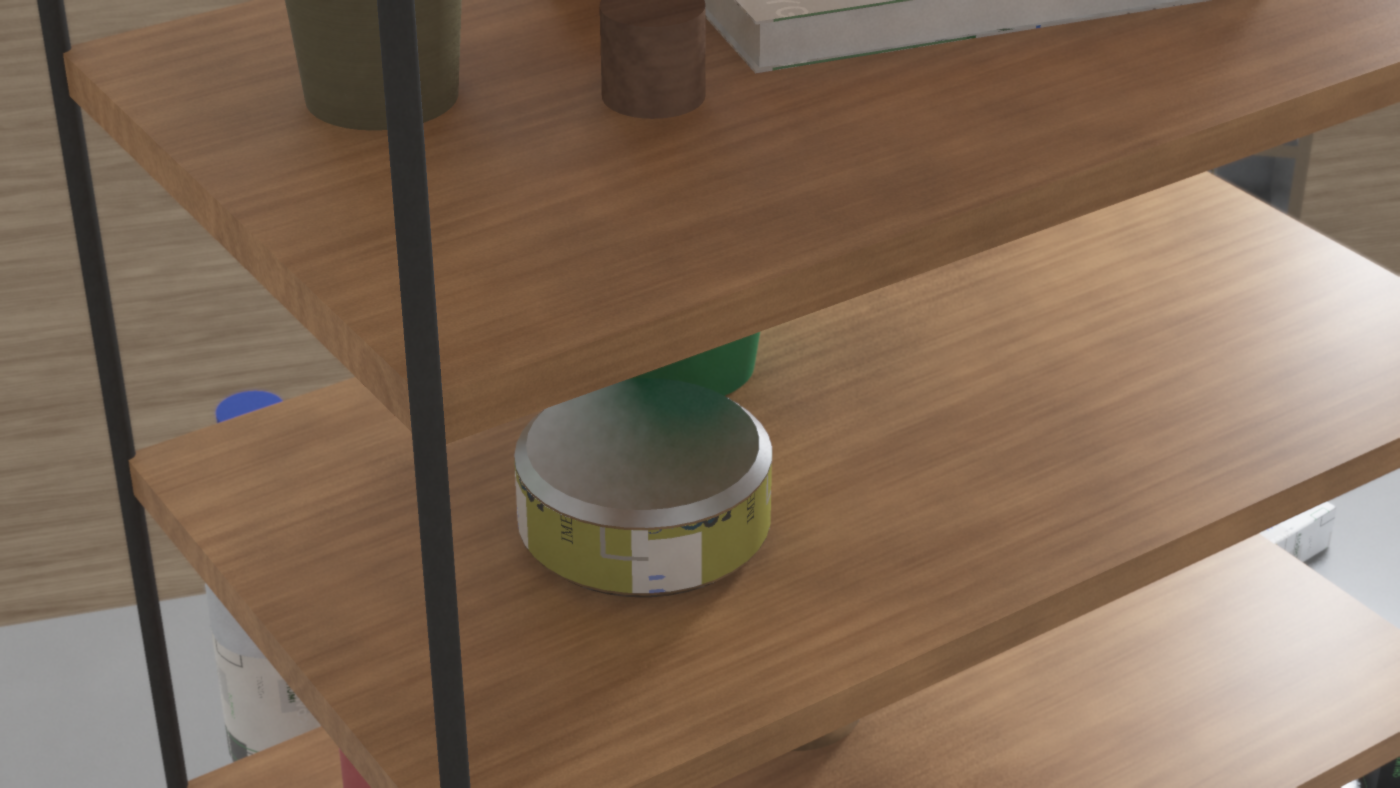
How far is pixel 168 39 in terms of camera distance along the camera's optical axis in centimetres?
75.4

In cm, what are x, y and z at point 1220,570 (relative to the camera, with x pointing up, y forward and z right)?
(-7.7, 103.4, 22.8)

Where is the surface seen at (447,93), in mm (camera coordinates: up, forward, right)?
(90, 708, -76)

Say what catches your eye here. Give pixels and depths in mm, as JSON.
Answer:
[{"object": "can", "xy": [644, 488], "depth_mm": 756}]

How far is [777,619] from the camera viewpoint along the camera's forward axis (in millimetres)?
756

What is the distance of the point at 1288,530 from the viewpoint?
1.301 m

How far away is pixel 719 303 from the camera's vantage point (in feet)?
2.036

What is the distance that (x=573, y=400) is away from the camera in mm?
799

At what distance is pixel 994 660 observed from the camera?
98.2cm

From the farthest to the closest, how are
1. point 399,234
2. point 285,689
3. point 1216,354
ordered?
point 285,689, point 1216,354, point 399,234

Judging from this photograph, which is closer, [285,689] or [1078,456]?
[1078,456]

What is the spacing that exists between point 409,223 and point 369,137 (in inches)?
6.17

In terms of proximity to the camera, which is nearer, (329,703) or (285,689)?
(329,703)

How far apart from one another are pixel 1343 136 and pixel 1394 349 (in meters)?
2.647

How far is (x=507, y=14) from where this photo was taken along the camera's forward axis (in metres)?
0.770

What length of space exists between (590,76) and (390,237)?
113mm

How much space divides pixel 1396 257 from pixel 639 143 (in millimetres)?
2618

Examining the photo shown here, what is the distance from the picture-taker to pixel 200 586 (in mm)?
2541
